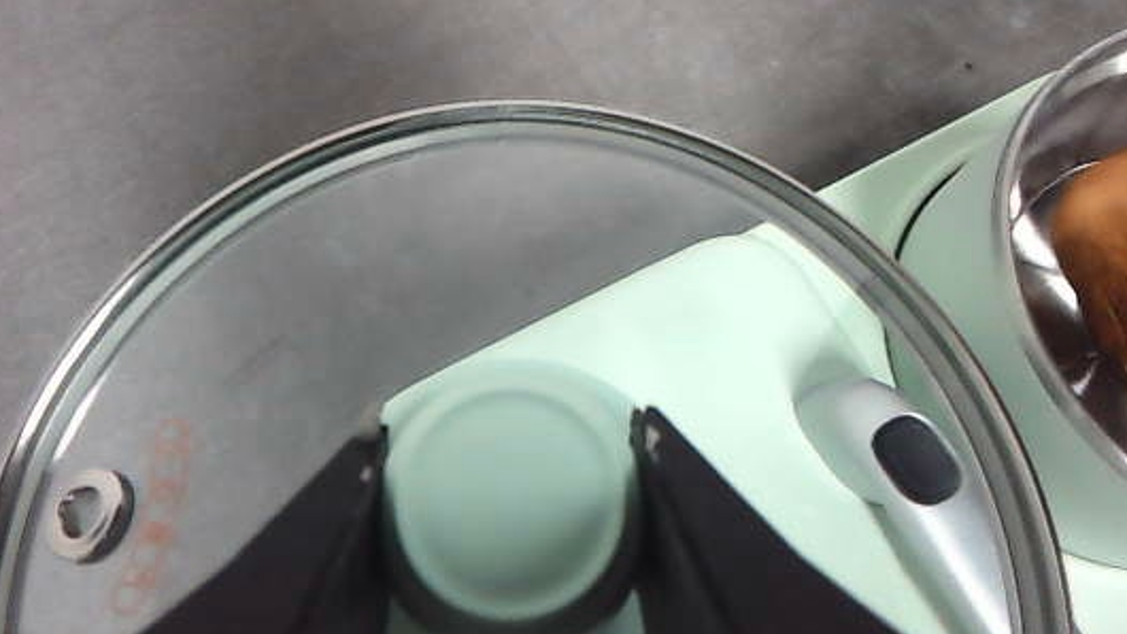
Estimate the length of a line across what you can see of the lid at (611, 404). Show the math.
Physical size ≈ 14.8 cm
Opposite edges: (33, 408), (996, 402)
Size in the image = sqrt((996 - 33)^2 + (408 - 402)^2) = 963 px
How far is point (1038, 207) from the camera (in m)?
0.300
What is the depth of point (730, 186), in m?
0.160
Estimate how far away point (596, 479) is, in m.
0.101
